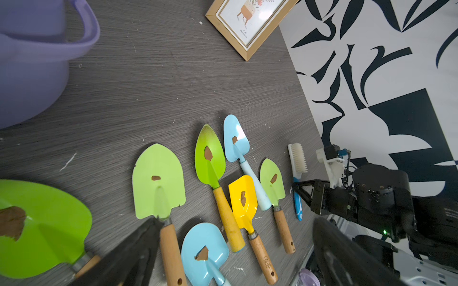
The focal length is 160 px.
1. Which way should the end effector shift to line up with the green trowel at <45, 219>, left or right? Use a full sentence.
The green trowel at <45, 219> lies to the gripper's left.
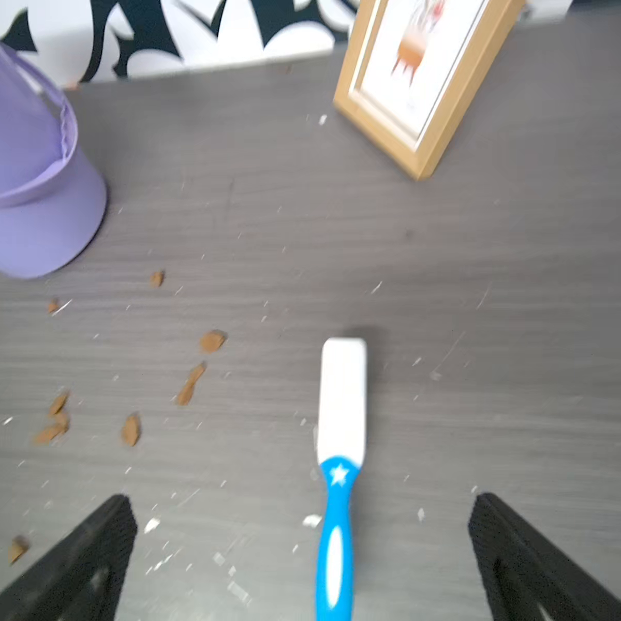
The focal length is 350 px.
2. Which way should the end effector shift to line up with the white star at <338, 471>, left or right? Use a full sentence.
The white star at <338, 471> lies to the gripper's right.
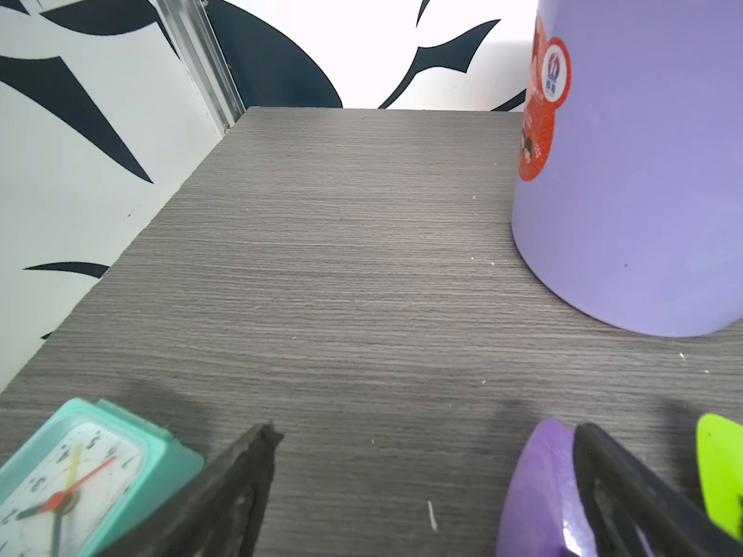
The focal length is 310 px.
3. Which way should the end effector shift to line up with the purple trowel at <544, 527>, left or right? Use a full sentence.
The purple trowel at <544, 527> lies to the gripper's right.
